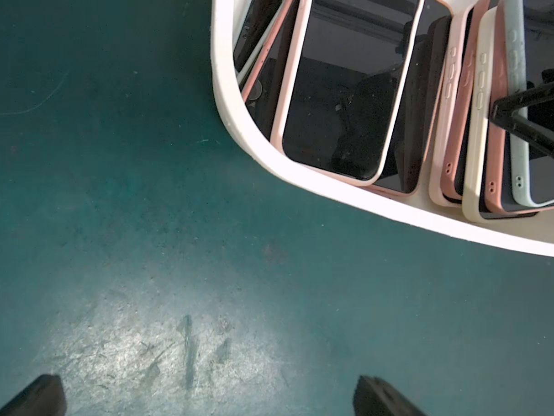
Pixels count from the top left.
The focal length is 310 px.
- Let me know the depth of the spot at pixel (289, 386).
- 0.244m
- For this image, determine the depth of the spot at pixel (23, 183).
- 0.158m
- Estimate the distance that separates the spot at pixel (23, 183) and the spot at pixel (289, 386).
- 0.233m
